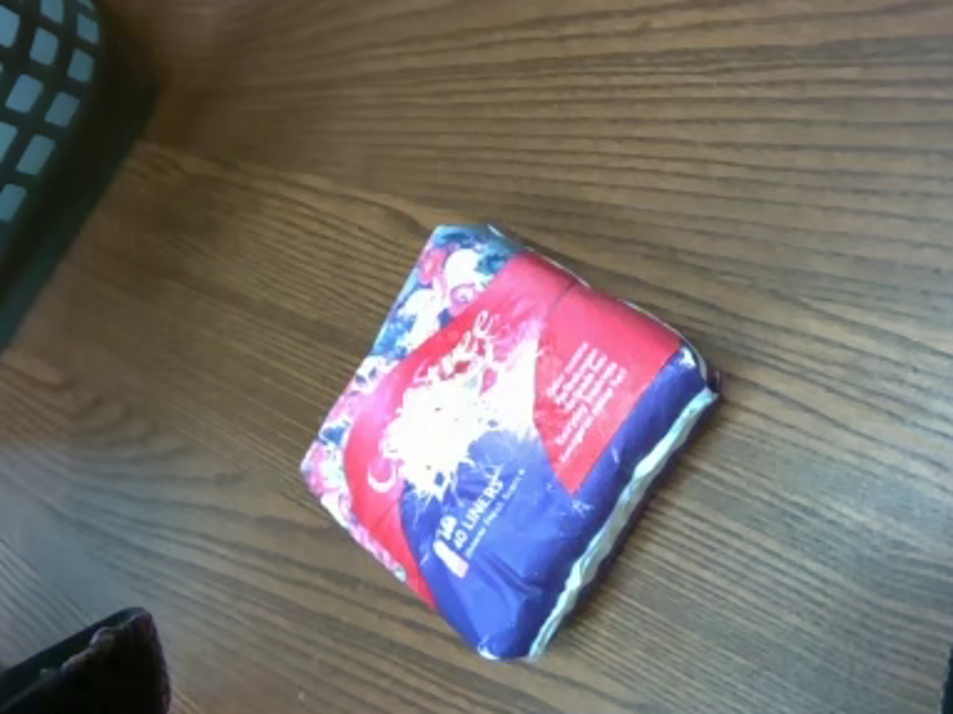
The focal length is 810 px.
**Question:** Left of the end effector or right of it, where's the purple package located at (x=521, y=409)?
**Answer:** left

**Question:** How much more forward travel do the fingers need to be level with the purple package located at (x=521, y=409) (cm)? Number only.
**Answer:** 18.0

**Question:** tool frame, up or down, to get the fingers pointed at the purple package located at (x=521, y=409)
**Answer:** down

